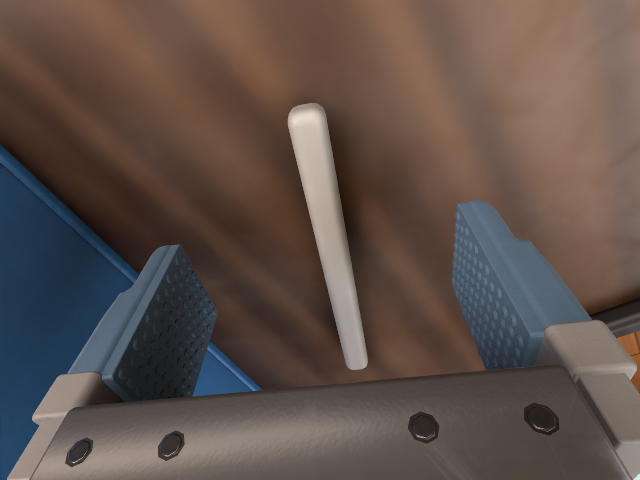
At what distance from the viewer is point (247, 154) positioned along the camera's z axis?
12.5cm

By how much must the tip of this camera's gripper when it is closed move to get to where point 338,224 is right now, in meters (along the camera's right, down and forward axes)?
(0.006, -0.015, -0.002)

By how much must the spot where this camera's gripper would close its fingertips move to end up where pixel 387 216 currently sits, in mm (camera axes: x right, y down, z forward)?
(26, -18, 10)

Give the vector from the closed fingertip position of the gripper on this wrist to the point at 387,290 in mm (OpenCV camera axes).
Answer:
(31, 15, 36)

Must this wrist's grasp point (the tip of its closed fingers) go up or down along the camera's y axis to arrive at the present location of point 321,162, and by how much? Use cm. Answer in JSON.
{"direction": "up", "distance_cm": 3.4}

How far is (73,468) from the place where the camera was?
0.06m

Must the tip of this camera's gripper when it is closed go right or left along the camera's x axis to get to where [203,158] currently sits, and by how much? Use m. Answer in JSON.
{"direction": "left", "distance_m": 0.042}

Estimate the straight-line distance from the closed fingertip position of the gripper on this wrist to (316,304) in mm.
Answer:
48

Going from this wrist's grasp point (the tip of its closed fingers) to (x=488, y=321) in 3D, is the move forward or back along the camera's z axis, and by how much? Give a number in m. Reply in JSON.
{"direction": "back", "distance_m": 0.033}

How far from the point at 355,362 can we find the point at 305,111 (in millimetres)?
130

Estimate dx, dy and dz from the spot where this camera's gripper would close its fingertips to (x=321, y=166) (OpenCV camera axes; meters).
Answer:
(0.000, -0.033, -0.017)

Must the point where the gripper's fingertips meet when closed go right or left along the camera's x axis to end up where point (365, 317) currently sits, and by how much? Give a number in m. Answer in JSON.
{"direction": "right", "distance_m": 0.022}

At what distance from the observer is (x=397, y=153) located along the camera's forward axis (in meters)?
0.12

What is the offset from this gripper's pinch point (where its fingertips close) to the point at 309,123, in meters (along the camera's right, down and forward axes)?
(-0.004, -0.044, -0.025)

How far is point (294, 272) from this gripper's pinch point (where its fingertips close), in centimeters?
3.2

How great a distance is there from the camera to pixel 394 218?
14.1 cm

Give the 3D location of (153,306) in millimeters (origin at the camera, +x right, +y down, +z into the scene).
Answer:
(-49, 20, 105)

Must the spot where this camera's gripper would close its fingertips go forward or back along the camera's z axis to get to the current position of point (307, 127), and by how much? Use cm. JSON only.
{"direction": "back", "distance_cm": 2.4}
